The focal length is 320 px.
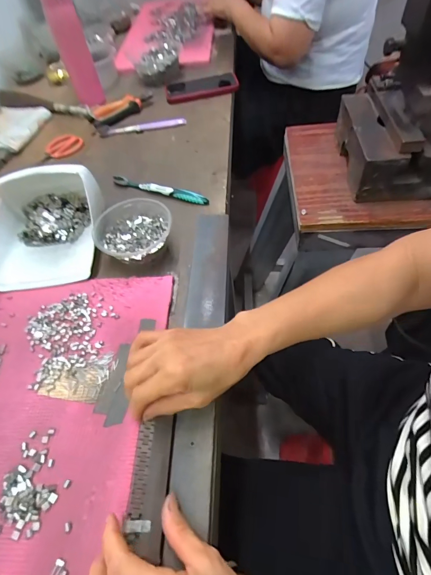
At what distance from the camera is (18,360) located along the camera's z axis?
37.8cm

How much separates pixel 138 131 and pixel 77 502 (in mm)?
655

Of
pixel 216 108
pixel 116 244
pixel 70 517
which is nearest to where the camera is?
pixel 70 517

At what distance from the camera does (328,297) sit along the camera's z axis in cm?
32.3

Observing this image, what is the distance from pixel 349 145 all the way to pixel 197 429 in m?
0.509

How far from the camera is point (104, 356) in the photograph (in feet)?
1.214

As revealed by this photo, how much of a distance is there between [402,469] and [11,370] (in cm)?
43.9

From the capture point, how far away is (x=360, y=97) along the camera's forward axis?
1.951 ft

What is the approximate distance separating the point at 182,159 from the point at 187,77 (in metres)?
0.348

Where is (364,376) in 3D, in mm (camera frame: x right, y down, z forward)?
(256, 153, 552)

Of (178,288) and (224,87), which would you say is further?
(224,87)

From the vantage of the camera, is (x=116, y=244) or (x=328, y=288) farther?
(x=116, y=244)

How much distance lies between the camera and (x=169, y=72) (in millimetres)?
785

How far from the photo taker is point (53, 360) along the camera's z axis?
0.372 meters

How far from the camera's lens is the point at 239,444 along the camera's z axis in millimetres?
910

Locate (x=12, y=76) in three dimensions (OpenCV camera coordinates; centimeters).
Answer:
(-53.5, -55.6, 84.6)

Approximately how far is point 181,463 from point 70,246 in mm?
341

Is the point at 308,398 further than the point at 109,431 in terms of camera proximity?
Yes

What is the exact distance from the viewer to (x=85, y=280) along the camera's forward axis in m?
0.439

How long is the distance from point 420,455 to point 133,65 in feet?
3.027

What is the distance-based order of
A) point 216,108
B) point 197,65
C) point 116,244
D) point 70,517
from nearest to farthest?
point 70,517
point 116,244
point 216,108
point 197,65

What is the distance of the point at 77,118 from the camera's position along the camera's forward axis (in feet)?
2.389

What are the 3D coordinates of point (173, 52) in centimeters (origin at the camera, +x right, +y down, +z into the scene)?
(-10.2, -57.7, 78.9)
